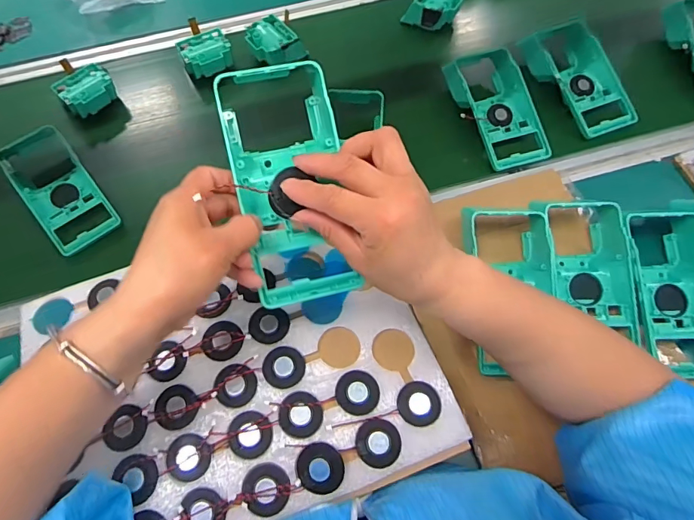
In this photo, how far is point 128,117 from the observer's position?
2.137ft

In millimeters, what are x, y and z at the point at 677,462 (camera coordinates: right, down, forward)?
(205, 126, 282)

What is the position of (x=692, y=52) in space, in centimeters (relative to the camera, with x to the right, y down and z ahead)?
(50.5, -30.6, 66.6)

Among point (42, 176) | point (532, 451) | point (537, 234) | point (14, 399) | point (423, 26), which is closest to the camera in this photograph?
point (14, 399)

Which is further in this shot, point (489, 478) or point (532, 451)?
point (532, 451)

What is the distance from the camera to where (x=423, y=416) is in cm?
33.6

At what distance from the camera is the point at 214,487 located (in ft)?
1.012

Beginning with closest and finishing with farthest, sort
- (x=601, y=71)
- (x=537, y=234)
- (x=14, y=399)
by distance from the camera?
(x=14, y=399), (x=537, y=234), (x=601, y=71)

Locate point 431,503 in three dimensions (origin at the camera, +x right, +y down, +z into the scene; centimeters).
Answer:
(5.6, 16.5, 29.5)

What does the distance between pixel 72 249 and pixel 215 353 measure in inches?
12.04

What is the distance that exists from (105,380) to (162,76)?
0.602 meters

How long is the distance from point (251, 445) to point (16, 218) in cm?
56.7

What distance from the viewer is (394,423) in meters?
0.334

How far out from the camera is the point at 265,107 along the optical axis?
2.068 feet

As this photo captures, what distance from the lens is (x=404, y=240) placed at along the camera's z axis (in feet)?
0.861

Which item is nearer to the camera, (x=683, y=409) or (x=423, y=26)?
(x=683, y=409)

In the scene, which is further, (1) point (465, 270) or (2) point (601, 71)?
(2) point (601, 71)

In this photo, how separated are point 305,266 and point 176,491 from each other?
205 millimetres

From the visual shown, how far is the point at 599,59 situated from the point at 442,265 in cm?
54.9

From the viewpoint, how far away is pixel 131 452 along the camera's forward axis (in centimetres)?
31.7

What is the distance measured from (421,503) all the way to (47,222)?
0.529 m

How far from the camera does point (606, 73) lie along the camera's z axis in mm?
647

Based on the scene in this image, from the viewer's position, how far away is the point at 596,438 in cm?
30.9
